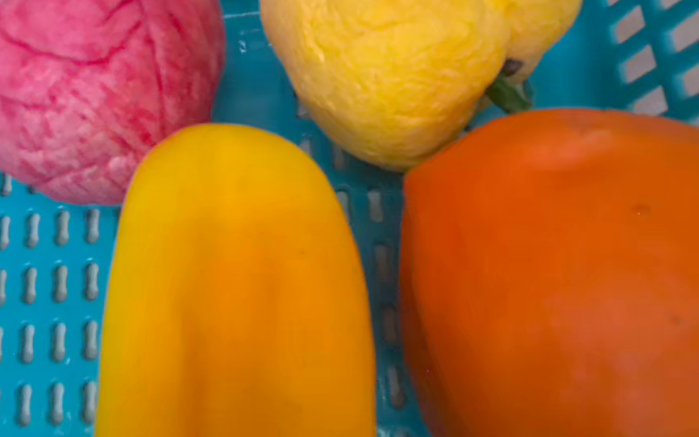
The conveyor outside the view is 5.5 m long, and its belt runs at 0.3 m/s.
Prompt: dist the long yellow-orange fruit seen at (234, 384) to the pink fruit seen at (66, 34)? A rough figure will do. Tell me briefly.
Response: Approximately 7 centimetres.

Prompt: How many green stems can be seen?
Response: There is one green stem in view.

Prompt: So how far away from us is the spot at (151, 432) in this picture? A rough figure will do. Tell me briefly.
Response: Roughly 7 centimetres.

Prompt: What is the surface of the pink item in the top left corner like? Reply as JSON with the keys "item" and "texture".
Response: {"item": "pink item", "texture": "wrinkled"}

Prompt: From the camera's point of view, is the spot at (355, 70) or the orange fruit seen at (625, 310) farther away? Tell me briefly.
Response: The farther one is the spot at (355, 70).

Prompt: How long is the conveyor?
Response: 5.5 m long

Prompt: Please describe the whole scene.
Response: Several pieces of what look like real or toy produce rest in a blue plastic basket with slots in it. A yellow-orange one and a big orange one fill the lower part of the view, with pink and yellow ones above them.

Prompt: Does the long yellow-orange fruit seen at (234, 384) lie farther from the camera than the pink fruit seen at (66, 34)?
Response: no

